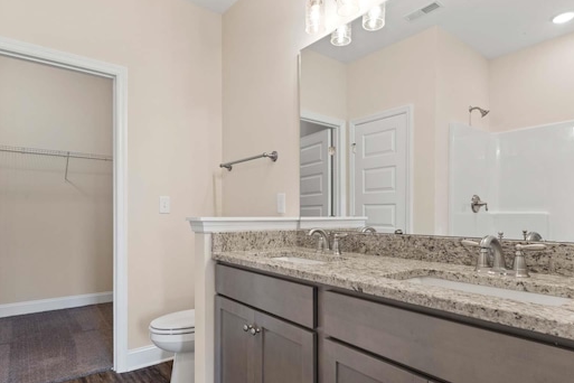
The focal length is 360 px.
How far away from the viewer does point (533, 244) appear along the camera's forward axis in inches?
45.6

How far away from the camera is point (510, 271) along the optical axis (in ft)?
3.87

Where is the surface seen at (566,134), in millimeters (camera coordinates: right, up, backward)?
(889, 178, -1159)

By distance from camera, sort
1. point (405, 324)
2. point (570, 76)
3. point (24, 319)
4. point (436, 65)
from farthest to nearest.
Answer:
point (24, 319)
point (436, 65)
point (570, 76)
point (405, 324)

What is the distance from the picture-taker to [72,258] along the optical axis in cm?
380

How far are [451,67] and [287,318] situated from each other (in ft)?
3.92

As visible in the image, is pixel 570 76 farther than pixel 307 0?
No

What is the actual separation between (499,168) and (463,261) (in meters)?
0.36

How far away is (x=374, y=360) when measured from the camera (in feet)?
3.25

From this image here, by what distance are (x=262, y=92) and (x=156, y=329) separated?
1684 millimetres

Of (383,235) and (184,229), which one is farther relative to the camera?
(184,229)

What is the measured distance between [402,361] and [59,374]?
7.69 ft

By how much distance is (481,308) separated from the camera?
30.0 inches

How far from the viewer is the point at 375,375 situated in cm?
98

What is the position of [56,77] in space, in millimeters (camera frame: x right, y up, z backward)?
(-2387, 1169, -3758)

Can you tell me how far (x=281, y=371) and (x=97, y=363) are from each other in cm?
178

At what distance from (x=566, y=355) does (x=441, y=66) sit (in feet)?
3.92

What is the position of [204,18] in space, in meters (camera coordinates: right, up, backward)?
(-0.66, 1.37, -2.92)

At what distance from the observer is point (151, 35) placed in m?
2.63

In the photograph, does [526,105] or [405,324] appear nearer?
[405,324]

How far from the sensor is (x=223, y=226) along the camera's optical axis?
69.9 inches

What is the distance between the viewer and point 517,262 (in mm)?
1153

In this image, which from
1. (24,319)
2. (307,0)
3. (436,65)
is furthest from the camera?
(24,319)
